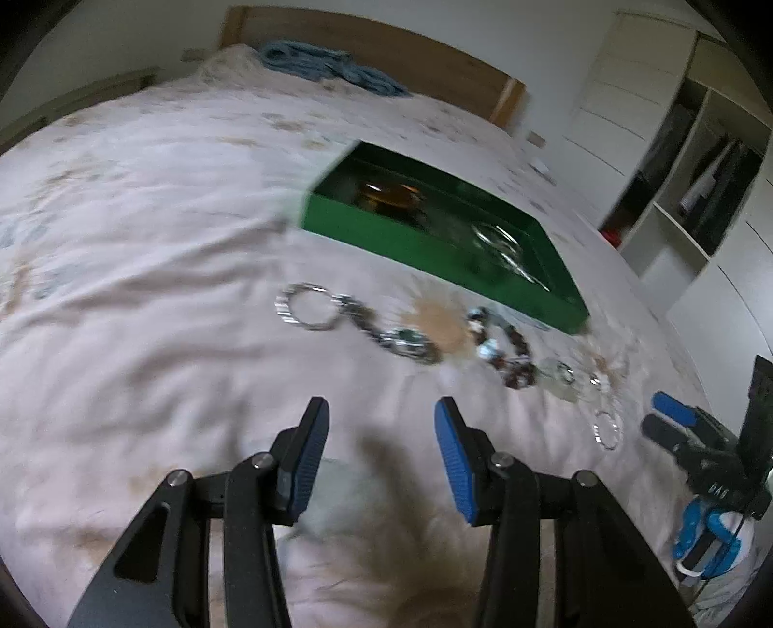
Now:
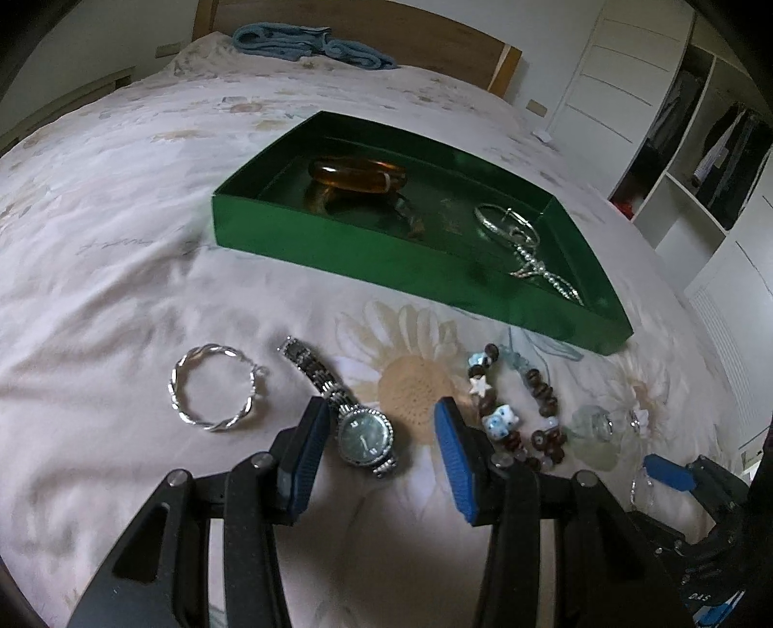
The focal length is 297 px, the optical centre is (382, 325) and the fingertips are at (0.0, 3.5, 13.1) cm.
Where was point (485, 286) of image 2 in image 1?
[478, 275]
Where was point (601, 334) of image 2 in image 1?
[563, 315]
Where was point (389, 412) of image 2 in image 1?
[422, 330]
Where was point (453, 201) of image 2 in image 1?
[456, 218]
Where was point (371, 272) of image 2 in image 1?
[406, 257]
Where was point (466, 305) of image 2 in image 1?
[465, 284]
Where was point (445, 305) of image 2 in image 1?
[451, 282]
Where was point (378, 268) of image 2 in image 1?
[410, 255]
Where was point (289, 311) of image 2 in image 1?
[357, 271]
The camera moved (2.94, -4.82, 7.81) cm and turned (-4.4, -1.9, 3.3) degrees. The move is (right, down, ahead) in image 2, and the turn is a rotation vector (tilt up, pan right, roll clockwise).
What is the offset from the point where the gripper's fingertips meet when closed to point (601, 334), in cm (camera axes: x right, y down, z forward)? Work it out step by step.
Same point in image 1: (563, 315)
Lens distortion: too large to triangulate
Depth ~ 17.4 cm
Right of the camera ~ 16.0 cm
Down from the camera ~ 0.7 cm
From the fingertips = (right, down, depth) - fingertips = (16.0, 0.7, 17.4) - (0.0, 3.5, 13.1) = (16.0, -2.8, 4.3) cm
Would the fingertips close on that exact spot? no
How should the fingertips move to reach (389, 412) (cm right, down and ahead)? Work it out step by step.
Same point in image 1: (422, 330)
Lens distortion: small
Without the rotation = (422, 330) rotated by (4.4, 1.9, -3.3) degrees = (432, 305)
Shift in y = 305 - 412 = -107 px
Pixels from centre = 305 - 325 = -20 px
Depth = (focal length * move down - pixels from centre * move ahead) / shift = (297 * (-4.82) - (-20) * 7.81) / (-107) = (-1431.54 - (-156.2)) / (-107) = -1275.34 / (-107) = 11.9 cm
Right of the camera = (x - centre x) * depth / focal length = (389 - 382) * 11.9 / 297 = 0.3 cm
Down from the camera = (y - centre y) * depth / focal length = (412 - 325) * 11.9 / 297 = 3.5 cm
From the fingertips = (right, down, depth) - fingertips = (0.3, 3.5, 11.9) - (0.0, 3.5, 13.1) = (0.3, 0.0, -1.2) cm
Would the fingertips close on that exact spot? yes
